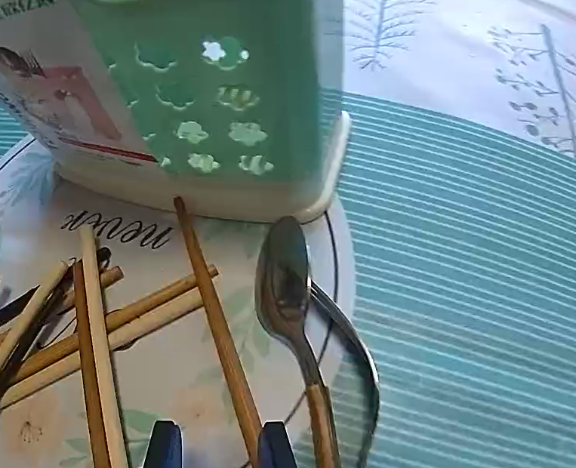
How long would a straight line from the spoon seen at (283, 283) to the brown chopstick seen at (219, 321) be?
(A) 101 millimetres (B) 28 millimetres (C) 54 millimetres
(B)
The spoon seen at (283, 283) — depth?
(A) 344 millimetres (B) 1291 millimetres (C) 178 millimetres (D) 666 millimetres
(C)
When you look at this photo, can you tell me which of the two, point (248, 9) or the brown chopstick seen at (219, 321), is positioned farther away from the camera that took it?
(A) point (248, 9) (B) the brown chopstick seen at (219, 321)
(B)
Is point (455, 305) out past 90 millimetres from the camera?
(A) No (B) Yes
(B)
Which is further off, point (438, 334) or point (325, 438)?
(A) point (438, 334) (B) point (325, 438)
(A)
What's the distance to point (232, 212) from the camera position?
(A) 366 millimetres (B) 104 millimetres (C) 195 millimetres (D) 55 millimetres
(C)
